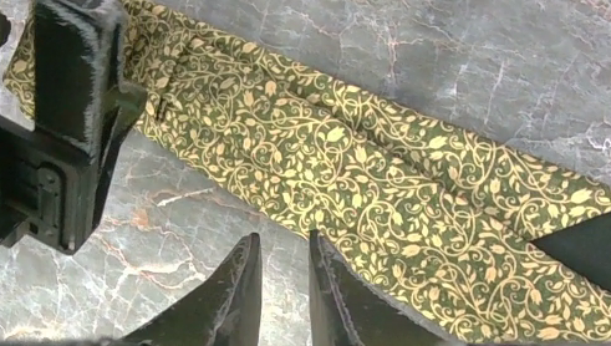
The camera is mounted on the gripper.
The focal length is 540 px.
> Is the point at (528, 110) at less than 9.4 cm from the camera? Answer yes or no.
no
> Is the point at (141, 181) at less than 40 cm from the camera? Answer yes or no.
yes
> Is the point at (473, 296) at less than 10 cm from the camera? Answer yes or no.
no
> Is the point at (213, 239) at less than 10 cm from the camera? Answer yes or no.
no
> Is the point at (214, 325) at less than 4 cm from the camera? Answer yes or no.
no
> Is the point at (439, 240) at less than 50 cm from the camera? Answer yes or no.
yes
